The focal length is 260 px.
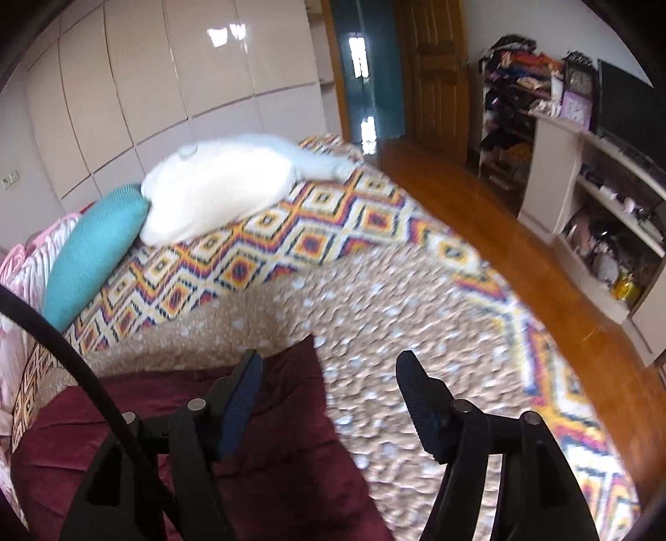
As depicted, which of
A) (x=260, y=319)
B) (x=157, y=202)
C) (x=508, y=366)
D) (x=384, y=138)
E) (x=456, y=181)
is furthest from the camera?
(x=384, y=138)

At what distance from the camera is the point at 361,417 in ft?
0.694

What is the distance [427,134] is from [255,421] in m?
2.782

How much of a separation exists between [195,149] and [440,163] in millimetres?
2109

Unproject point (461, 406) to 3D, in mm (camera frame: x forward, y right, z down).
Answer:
(71, 44, 41)

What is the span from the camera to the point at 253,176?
1.437 feet

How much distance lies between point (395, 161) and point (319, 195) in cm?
189.2

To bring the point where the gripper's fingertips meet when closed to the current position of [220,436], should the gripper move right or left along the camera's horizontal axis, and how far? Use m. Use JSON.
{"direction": "left", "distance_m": 0.035}

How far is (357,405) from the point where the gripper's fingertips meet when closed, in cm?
12.1

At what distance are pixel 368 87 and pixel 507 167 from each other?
1.705 meters

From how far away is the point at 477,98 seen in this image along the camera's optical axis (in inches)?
52.27

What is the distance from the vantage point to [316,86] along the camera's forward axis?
4.235 feet

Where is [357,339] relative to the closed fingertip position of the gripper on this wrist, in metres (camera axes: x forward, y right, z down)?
(0.143, 0.026, 0.022)

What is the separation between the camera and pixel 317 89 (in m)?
1.309

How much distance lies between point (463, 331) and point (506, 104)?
1764mm

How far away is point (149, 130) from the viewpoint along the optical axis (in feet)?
3.478

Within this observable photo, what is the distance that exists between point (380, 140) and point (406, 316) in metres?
2.864

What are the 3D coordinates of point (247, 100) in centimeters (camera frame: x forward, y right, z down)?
(120.7, -52.8, -114.6)

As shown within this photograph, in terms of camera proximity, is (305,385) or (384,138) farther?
(384,138)

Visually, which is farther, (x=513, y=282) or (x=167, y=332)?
(x=513, y=282)

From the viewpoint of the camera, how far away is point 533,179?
0.957 meters

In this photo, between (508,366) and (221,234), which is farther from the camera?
(221,234)

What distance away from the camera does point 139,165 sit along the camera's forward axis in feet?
3.867

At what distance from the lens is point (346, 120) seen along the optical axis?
2.068 m

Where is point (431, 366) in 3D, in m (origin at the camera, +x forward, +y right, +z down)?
(0.234, 0.101, 0.081)

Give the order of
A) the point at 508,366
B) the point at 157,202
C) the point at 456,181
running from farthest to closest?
the point at 456,181 → the point at 157,202 → the point at 508,366

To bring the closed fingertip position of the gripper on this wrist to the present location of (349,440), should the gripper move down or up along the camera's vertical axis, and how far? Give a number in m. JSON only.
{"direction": "down", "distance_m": 0.103}
